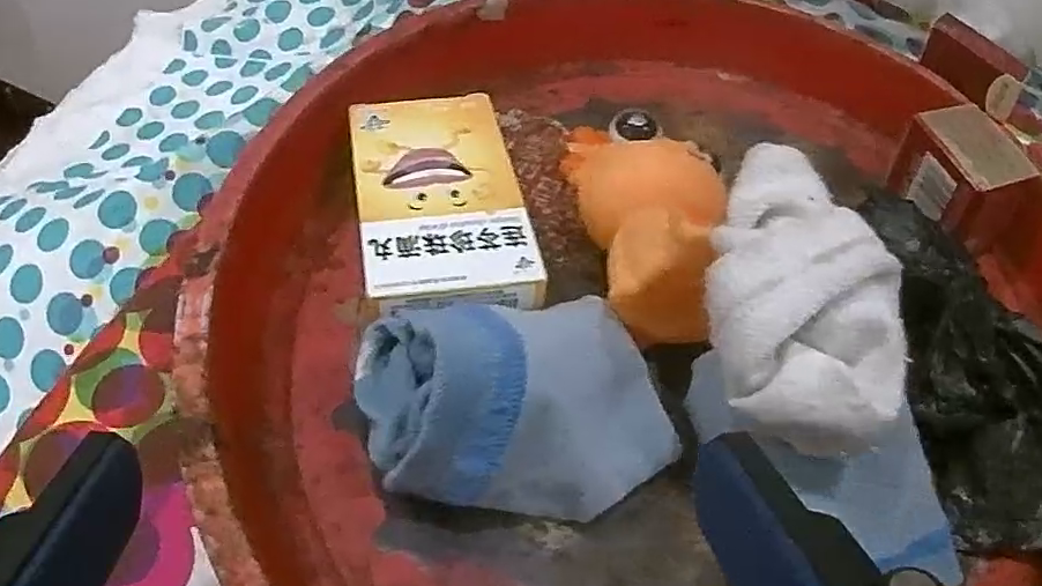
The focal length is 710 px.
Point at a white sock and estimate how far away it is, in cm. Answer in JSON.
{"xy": [801, 320], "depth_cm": 13.8}
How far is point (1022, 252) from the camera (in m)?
0.214
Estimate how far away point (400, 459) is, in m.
0.164
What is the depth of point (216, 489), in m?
0.148
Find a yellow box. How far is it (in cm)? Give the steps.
Position in the image: (439, 195)
Endpoints: (357, 213), (523, 196)
Size in pixels = sqrt((523 - 357)^2 + (213 - 196)^2) = 167 px
Real size ≈ 5.1 cm
Depth = focal length * real size / size in pixels = 710 * 5.1 / 167 = 21.7 cm
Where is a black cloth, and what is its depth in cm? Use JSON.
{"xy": [988, 392], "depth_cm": 15.7}
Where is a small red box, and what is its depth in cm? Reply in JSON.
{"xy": [970, 171], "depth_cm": 19.9}
